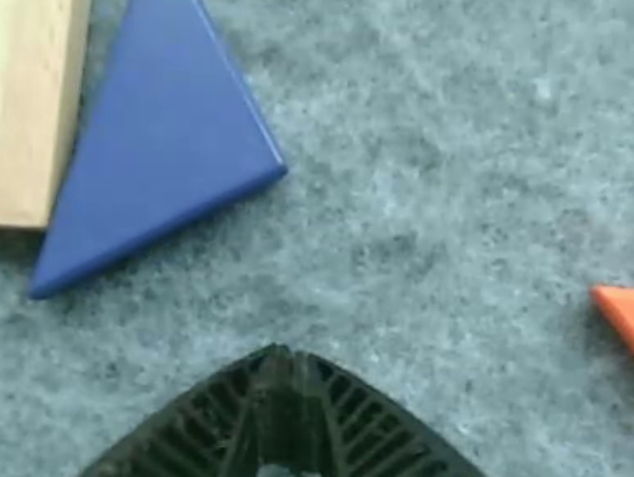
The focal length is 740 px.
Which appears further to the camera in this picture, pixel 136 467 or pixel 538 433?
pixel 538 433

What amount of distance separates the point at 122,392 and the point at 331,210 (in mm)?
48

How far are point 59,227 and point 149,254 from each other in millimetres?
16

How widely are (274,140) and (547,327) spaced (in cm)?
5.8

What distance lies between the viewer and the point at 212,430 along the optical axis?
0.102 meters

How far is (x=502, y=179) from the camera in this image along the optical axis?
132 millimetres

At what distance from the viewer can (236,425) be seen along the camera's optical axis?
0.103m

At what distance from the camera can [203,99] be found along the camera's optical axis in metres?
0.124

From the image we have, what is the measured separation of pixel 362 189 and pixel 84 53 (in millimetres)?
55

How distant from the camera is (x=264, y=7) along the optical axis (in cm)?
13.5

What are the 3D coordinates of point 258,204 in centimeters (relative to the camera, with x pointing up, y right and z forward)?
(0.6, -1.0, 13.2)

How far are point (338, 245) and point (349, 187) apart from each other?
0.41 inches

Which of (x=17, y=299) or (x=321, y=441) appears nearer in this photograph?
(x=321, y=441)

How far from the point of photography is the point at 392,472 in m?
0.095

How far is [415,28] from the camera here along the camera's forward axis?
13.4 centimetres

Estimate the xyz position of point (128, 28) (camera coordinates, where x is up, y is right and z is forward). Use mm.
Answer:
(36, -32, 126)

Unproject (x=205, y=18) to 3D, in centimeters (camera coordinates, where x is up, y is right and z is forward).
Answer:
(3.7, -1.9, 12.6)

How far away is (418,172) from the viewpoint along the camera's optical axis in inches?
5.19

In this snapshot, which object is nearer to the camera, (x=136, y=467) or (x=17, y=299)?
(x=136, y=467)

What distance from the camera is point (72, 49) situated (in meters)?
0.128

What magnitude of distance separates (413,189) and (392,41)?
2.7 centimetres
